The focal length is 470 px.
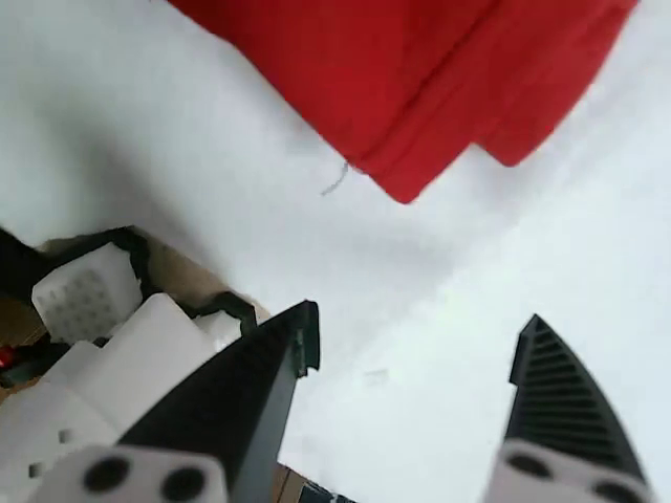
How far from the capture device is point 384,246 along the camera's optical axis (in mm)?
164

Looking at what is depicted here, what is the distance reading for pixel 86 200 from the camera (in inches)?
7.61

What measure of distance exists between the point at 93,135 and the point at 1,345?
0.14m

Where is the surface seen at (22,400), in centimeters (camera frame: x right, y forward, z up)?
(-10.7, 15.6, -4.9)

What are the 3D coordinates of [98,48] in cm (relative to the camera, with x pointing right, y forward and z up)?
(-8.0, 15.2, 6.5)

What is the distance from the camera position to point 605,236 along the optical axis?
14.0cm

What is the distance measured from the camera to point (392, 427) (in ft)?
0.72

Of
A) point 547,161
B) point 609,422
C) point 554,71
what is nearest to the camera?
point 609,422

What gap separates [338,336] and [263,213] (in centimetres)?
6.2

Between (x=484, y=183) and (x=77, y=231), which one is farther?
(x=77, y=231)

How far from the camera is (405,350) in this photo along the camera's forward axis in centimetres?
19.0

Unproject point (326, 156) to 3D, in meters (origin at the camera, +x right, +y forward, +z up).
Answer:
(-0.006, 0.151, 0.030)

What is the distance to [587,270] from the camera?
14.8 centimetres

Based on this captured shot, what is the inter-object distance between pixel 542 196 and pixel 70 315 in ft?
0.66

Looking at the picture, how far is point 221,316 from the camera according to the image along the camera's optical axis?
0.20 metres

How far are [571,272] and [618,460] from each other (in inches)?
3.26

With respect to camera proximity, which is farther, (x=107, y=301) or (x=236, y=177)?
(x=107, y=301)

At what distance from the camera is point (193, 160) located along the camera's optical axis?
6.56 inches

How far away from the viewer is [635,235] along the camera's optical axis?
137 millimetres

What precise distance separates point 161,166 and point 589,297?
0.503 feet

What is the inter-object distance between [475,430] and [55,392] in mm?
162

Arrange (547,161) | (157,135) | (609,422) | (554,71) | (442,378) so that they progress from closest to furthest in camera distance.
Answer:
1. (609,422)
2. (554,71)
3. (547,161)
4. (157,135)
5. (442,378)

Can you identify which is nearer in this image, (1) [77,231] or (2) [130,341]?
(2) [130,341]
